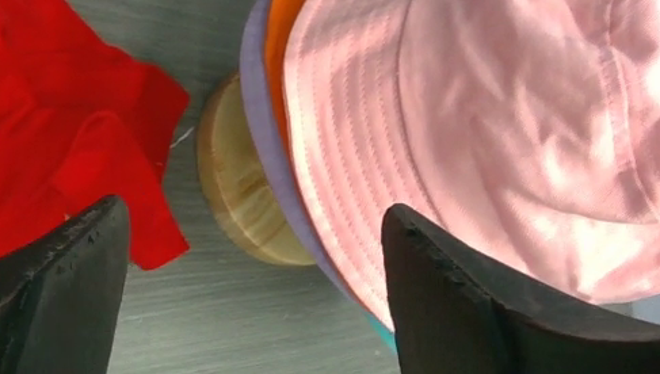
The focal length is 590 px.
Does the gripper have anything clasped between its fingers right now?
No, its dark fingers are spread apart with nothing clasped between them.
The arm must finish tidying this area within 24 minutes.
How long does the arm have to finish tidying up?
24 minutes
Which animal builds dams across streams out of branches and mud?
The beaver
Which one's further back, point x=489, y=263 or the orange hat at x=293, y=6?
The orange hat at x=293, y=6.
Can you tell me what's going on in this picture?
A gripper's dark fingers hover over a greyish surface with a pink hat layered over orange and purple brims, a round tan object partly beneath them, and some red fabric to the left.
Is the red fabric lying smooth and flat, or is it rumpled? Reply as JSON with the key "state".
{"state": "rumpled"}
